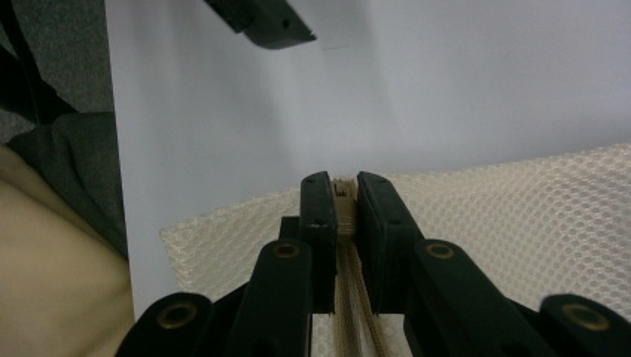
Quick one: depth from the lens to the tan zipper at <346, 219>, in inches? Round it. ~4 inches
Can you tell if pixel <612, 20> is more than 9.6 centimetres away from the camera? yes
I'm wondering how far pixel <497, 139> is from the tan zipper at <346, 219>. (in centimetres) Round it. ~11 centimetres
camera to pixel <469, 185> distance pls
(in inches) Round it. ~6 inches
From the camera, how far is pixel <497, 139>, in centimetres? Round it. ~16 centimetres
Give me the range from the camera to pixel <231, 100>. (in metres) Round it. ~0.16 metres
